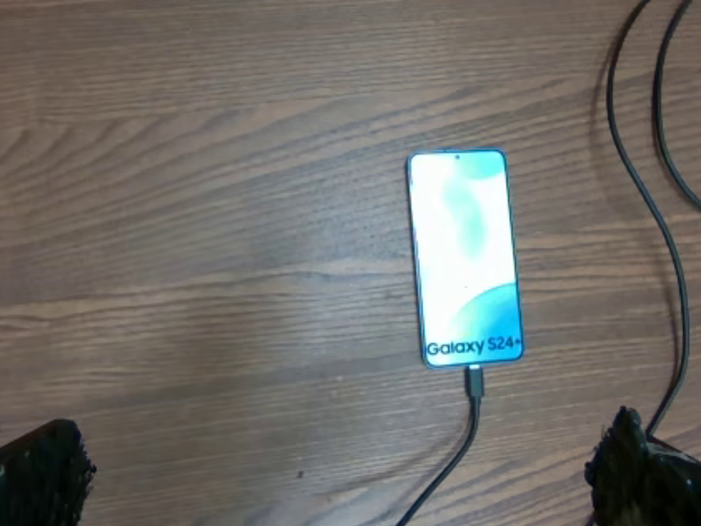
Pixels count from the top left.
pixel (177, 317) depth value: 37.9 centimetres
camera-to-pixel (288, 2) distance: 40.6 centimetres
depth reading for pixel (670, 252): 41.1 centimetres
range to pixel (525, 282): 41.0 centimetres
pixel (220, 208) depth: 38.8 centimetres
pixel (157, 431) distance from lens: 37.2 centimetres
